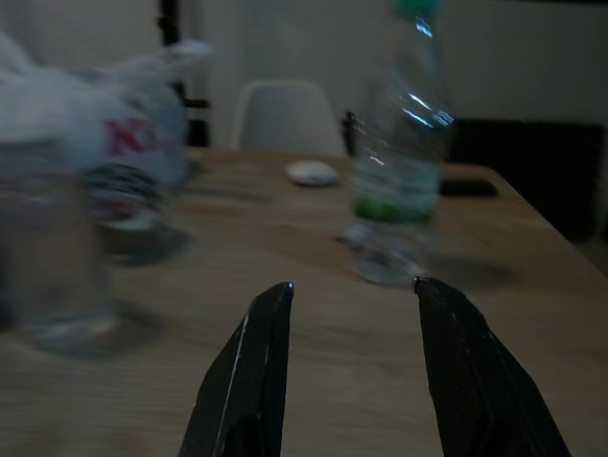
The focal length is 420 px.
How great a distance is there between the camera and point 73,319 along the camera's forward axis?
26.9cm

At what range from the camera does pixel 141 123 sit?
0.461 meters

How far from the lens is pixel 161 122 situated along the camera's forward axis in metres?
0.497

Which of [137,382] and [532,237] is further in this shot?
[532,237]

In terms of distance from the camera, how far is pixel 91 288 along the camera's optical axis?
0.270 metres

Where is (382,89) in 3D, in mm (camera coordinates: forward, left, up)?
(293, -55, 97)

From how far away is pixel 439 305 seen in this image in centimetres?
9.2

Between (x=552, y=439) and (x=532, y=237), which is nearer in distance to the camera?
(x=552, y=439)

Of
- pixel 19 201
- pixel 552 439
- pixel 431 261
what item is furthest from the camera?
pixel 431 261

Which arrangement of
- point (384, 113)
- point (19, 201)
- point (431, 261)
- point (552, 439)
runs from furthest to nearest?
point (431, 261) → point (384, 113) → point (19, 201) → point (552, 439)

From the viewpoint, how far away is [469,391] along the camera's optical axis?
7.3 centimetres

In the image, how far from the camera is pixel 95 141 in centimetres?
41.8

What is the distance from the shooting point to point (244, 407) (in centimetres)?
6.7

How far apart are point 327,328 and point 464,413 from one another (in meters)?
0.221

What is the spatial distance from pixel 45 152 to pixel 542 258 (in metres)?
0.410

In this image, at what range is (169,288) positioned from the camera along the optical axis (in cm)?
33.3

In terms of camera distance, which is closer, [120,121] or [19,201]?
[19,201]

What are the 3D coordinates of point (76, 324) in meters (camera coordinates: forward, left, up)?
(0.272, 0.143, -0.061)

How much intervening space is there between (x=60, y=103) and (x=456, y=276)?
1.335 feet

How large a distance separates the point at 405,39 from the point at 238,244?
22.5 cm

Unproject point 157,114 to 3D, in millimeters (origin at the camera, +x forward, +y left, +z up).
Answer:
(489, 168, 130)

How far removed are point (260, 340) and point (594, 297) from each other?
36.3 cm

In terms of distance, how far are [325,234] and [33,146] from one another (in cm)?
25.9
